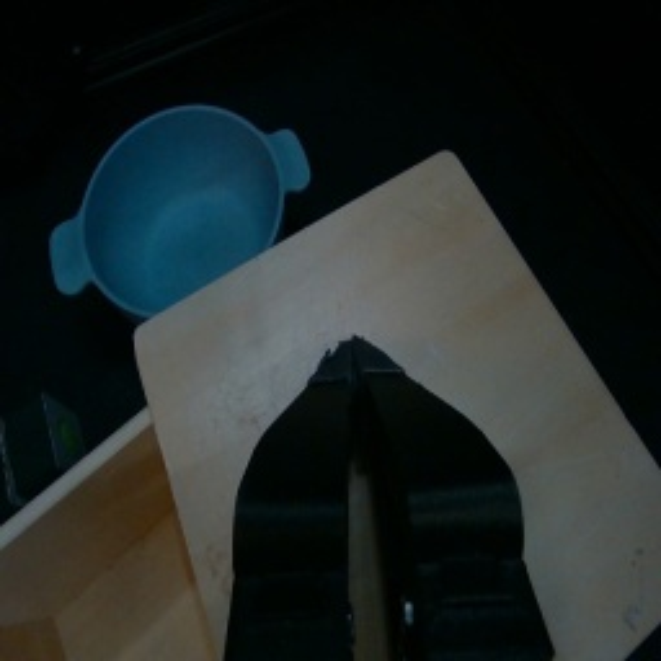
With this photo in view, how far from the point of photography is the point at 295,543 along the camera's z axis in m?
0.070

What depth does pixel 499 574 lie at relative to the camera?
6.9 centimetres

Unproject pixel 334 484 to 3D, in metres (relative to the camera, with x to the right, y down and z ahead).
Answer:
(0.000, 0.021, 0.074)

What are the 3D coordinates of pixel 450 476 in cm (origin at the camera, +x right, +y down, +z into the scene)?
(2.2, 2.0, 7.5)

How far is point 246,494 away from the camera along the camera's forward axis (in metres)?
0.072

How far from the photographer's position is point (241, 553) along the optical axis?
70 mm

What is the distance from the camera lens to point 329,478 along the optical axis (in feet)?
0.248

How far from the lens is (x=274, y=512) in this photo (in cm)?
7.1

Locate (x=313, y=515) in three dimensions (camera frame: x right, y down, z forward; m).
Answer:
(-0.003, 0.024, 0.071)

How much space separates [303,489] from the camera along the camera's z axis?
74 mm

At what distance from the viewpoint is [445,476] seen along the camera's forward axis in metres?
0.075

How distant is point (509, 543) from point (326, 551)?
3.3 centimetres

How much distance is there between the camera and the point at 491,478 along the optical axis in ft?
0.240
